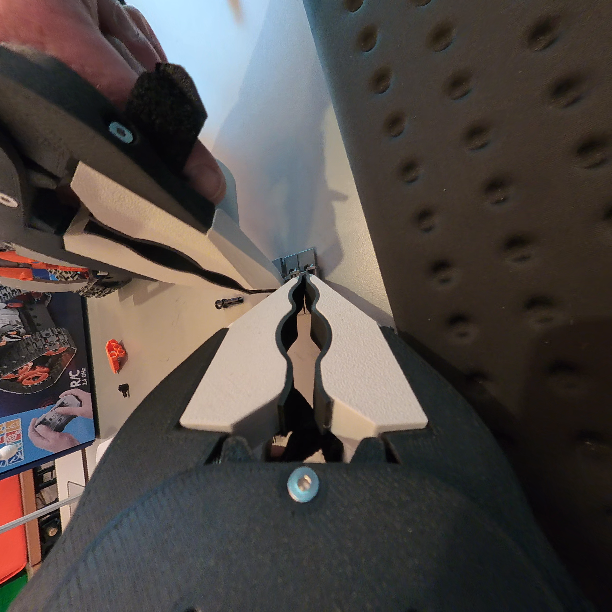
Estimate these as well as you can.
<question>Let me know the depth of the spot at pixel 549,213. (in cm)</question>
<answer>8.3 centimetres.</answer>
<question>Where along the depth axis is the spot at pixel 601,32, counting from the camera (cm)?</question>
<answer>7.6 centimetres.</answer>
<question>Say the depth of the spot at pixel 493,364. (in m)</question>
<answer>0.092 metres.</answer>
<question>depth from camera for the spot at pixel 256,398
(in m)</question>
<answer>0.069 metres.</answer>
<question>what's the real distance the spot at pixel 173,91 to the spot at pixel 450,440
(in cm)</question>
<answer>13.0 centimetres.</answer>
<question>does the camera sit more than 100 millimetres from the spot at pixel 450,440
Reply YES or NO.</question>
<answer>NO.</answer>
